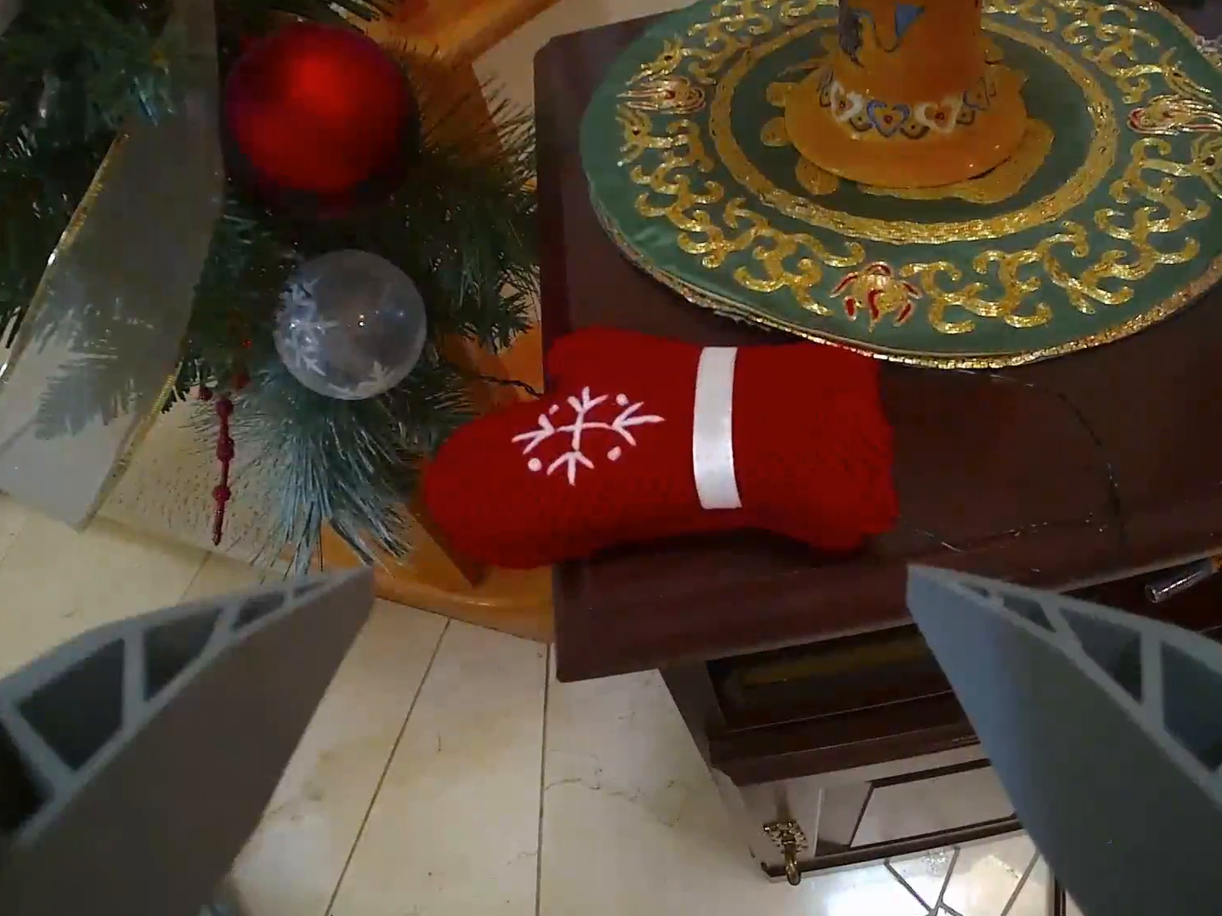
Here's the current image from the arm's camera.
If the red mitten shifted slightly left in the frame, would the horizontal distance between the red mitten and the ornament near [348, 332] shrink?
Yes
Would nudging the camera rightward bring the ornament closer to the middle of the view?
No
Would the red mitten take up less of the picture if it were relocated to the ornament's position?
Yes
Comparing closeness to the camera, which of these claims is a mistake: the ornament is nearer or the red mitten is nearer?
The ornament is nearer
